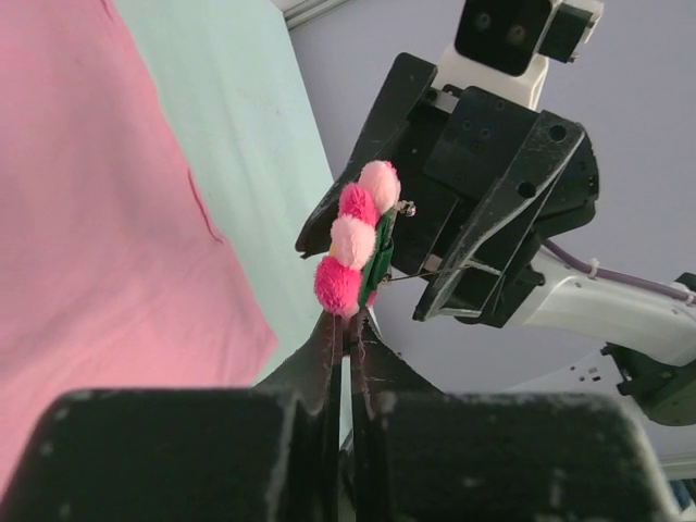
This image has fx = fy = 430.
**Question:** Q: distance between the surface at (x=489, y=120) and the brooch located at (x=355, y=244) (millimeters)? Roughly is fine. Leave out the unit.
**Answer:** 136

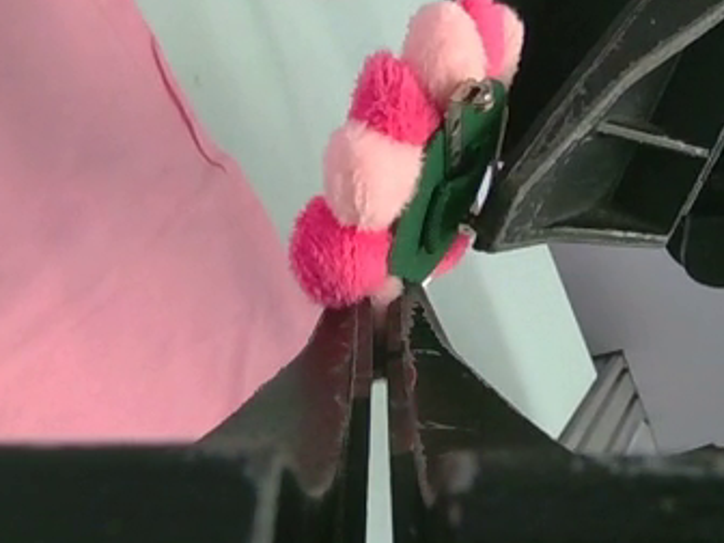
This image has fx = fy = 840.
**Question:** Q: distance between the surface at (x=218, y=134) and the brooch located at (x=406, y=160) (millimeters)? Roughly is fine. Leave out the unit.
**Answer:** 329

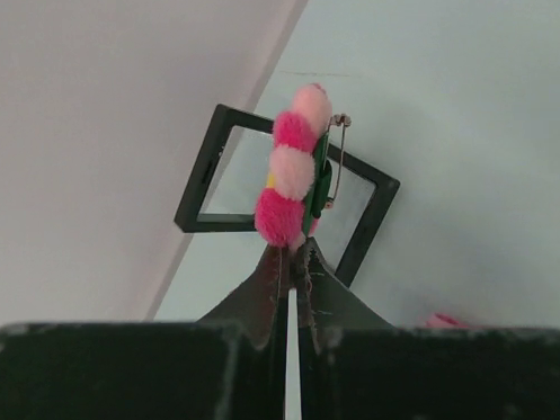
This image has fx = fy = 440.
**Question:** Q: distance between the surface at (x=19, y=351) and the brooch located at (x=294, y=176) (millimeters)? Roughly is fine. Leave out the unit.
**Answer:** 93

